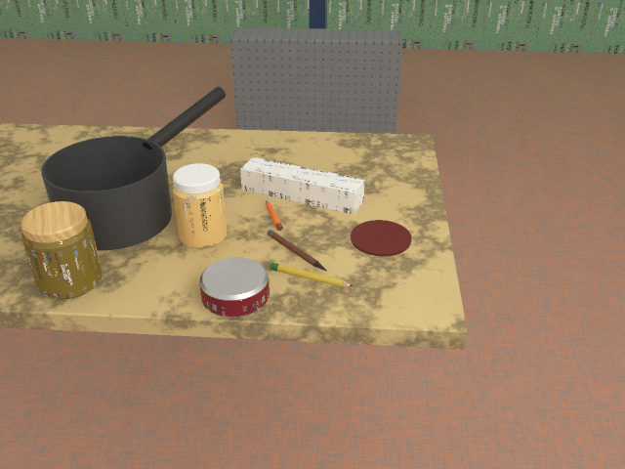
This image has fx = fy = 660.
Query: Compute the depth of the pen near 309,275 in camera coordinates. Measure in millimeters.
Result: 858 mm
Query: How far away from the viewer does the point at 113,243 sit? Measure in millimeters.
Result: 917 mm
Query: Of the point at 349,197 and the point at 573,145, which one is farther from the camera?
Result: the point at 573,145
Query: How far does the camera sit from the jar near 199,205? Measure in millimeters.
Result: 877 mm
